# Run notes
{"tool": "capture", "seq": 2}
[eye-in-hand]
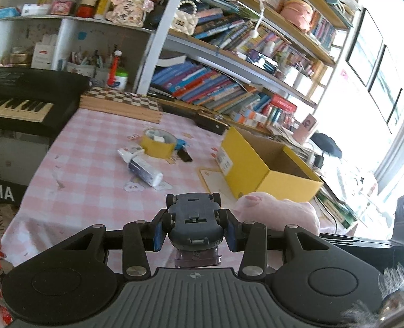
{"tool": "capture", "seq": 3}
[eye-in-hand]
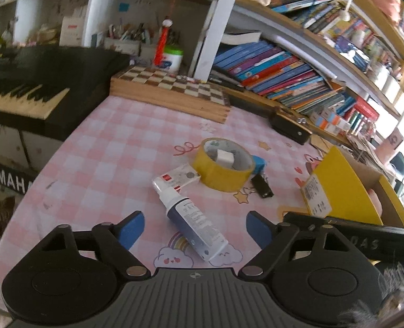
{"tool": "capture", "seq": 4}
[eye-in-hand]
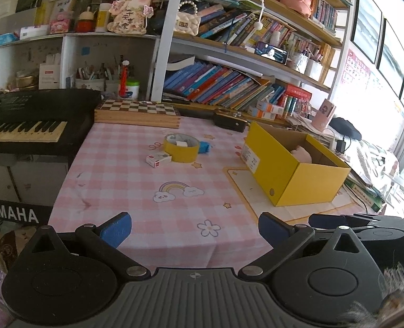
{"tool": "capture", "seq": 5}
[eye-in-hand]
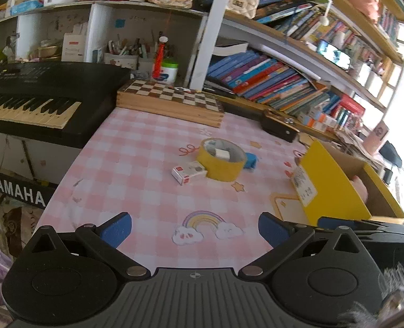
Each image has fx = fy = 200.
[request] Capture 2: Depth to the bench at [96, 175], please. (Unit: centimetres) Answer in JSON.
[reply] {"answer_cm": 34.0}
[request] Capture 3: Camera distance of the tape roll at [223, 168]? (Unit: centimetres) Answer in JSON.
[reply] {"answer_cm": 27.0}
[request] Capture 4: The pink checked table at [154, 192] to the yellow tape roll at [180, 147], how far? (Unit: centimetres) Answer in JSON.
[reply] {"answer_cm": 13.6}
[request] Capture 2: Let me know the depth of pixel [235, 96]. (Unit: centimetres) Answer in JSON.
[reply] {"answer_cm": 92.4}
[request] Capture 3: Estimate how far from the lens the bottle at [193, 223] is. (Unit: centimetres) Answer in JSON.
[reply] {"answer_cm": 19.9}
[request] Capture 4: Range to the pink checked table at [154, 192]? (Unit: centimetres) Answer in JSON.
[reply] {"answer_cm": 36.2}
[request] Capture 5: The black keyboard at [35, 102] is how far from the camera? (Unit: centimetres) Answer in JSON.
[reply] {"answer_cm": 35.7}
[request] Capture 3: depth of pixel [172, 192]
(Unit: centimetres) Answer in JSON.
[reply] {"answer_cm": 22.8}
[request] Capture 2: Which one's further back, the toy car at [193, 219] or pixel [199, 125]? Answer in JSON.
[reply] {"answer": "pixel [199, 125]"}
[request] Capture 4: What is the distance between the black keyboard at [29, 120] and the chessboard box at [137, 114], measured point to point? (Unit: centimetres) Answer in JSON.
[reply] {"answer_cm": 37.0}
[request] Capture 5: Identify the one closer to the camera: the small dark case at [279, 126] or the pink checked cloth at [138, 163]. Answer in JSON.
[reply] {"answer": "pink checked cloth"}
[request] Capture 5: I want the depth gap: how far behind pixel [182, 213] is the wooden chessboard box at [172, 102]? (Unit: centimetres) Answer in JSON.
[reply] {"answer_cm": 20.0}
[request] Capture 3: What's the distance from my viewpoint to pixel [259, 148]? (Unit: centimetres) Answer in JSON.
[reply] {"answer_cm": 42.9}
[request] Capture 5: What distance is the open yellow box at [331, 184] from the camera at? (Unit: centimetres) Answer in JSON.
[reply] {"answer_cm": 29.8}
